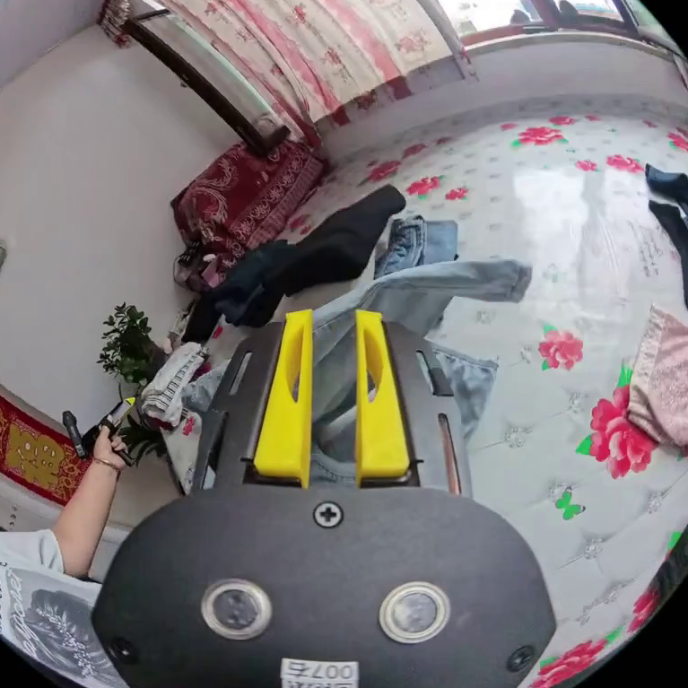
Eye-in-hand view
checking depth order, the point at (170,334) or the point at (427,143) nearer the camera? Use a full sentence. The nearer to the camera, of the point at (170,334) and the point at (427,143), is the point at (427,143).
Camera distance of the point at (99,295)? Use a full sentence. Seen from the camera, the point at (99,295) lies at a depth of 1.162 m.
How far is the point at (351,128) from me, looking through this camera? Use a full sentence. From the lens, the point at (351,128) is about 1.252 m away.
